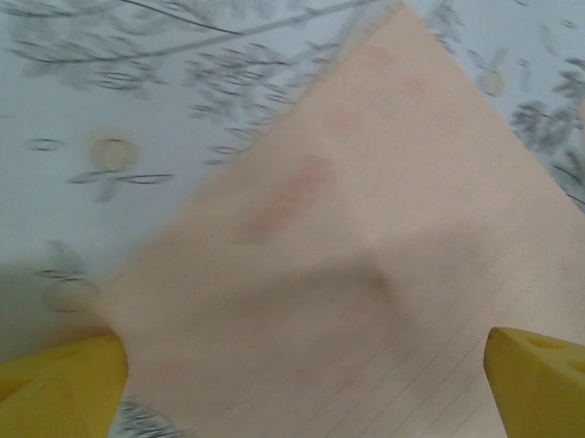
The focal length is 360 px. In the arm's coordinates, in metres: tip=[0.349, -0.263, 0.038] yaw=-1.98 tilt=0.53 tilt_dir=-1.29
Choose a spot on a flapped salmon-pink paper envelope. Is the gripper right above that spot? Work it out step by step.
Flapped salmon-pink paper envelope: pixel (322, 297)
Where the gripper would land: (275, 321)
Gap right in the picture ~ 0.016 m
Gap up in the picture ~ 0.006 m
Picture right, in the arm's axes = (cos(yaw), sin(yaw)) = (cos(-1.98), sin(-1.98)) = (-0.398, -0.917)
Picture up, in the arm's axes = (-sin(yaw), cos(yaw)) = (0.917, -0.398)
Move = gap right * picture right + gap up * picture up = 0.016 * (-0.398, -0.917) + 0.006 * (0.917, -0.398) = (-0.001, -0.017) m
New position = tip + move = (0.349, -0.263) + (-0.001, -0.017) = (0.348, -0.280) m
Length of the move = sqrt((-0.001)**2 + (-0.017)**2) = 0.017 m
Lined up (within 0.02 m)? 0.017 < 0.02, so yes
